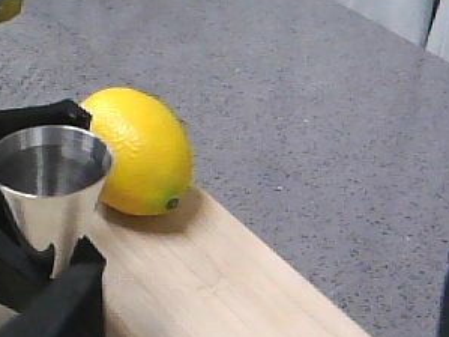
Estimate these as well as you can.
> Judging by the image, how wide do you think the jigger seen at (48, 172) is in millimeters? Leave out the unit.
43
